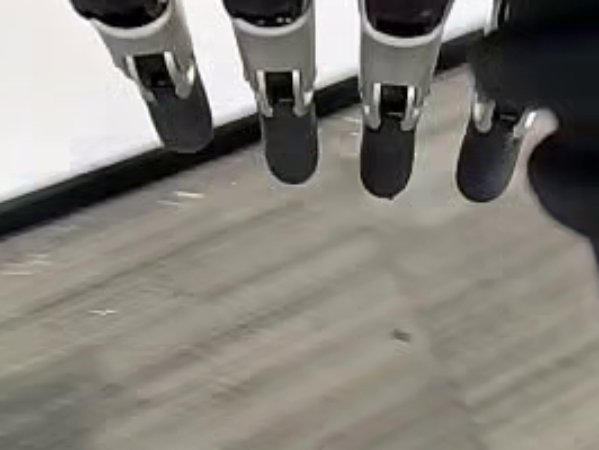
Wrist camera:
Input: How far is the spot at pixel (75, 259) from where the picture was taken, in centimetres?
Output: 61.4 centimetres
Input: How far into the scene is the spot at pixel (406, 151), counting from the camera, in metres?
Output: 0.184 metres
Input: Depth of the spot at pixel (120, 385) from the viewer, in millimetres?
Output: 583 millimetres
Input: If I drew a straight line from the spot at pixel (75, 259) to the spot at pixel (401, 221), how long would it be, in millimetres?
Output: 288 millimetres
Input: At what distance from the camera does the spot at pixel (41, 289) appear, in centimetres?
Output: 60.3 centimetres
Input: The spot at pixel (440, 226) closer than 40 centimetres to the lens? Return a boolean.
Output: false
